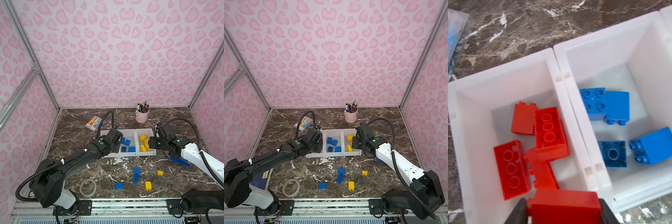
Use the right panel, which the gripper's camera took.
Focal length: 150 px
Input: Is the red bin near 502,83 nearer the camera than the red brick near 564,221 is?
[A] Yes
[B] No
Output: B
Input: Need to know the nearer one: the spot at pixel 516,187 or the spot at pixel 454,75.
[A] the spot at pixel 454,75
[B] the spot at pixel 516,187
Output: B
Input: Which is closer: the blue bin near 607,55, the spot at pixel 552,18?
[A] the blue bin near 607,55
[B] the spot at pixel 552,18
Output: A
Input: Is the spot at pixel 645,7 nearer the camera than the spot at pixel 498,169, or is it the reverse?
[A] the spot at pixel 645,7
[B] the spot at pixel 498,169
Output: B
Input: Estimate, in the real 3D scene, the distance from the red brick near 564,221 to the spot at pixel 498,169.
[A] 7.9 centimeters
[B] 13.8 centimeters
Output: B
